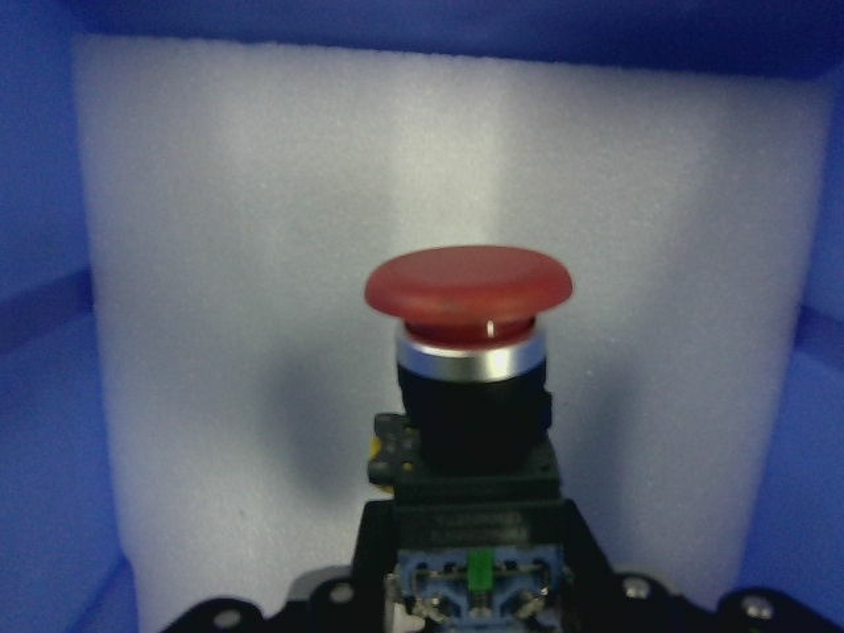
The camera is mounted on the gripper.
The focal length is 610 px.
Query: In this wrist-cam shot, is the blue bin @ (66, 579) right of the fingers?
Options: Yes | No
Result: No
